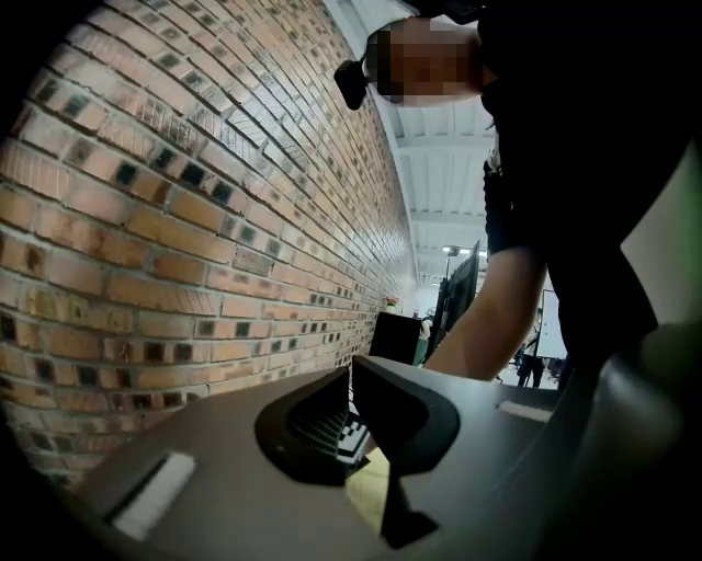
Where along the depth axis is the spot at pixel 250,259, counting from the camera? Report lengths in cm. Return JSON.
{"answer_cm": 38.9}
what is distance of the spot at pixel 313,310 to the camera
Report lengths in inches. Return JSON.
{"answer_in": 26.2}
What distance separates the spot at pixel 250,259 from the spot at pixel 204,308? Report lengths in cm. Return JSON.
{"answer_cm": 16.4}
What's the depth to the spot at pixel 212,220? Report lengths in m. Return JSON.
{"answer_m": 0.284}
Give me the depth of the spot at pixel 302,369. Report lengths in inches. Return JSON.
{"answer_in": 25.4}
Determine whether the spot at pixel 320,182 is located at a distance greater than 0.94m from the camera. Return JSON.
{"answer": false}
